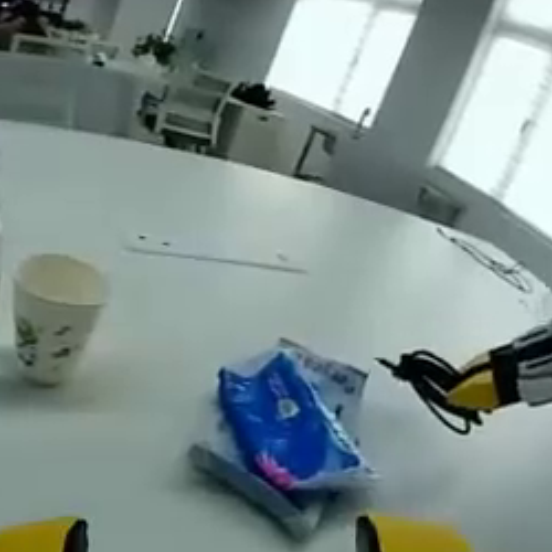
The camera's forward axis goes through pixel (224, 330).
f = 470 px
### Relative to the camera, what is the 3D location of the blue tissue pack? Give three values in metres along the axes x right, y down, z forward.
[0.040, 0.085, 0.348]

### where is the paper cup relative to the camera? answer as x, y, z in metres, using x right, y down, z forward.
[-0.114, -0.002, 0.299]

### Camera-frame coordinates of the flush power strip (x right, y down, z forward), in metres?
[-0.012, -0.092, 0.654]

